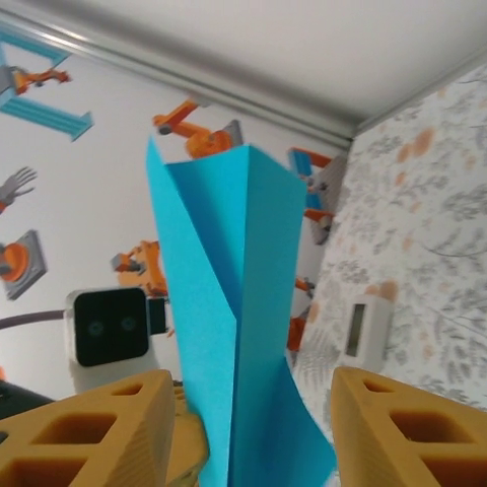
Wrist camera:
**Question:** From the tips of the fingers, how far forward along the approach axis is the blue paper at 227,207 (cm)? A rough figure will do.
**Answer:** approx. 6 centimetres

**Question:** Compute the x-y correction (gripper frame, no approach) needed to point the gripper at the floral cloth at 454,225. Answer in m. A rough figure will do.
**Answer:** right 0.21 metres; down 0.10 metres

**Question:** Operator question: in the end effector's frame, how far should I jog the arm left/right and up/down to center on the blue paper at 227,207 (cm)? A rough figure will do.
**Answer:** left 1 centimetre; up 2 centimetres

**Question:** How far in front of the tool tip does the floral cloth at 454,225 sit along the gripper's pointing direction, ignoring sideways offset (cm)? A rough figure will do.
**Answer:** approx. 31 centimetres

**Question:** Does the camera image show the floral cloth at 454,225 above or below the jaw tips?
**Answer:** above

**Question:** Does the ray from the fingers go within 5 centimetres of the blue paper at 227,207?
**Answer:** yes

